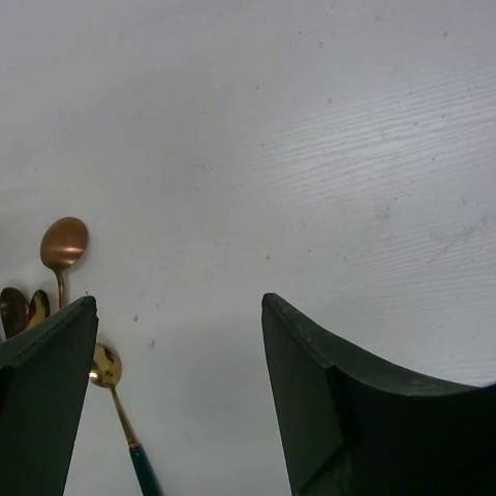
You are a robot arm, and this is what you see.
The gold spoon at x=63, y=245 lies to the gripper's left.
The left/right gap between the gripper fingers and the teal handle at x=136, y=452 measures 4 centimetres to the left.
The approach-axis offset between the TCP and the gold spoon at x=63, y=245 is 16 centimetres.
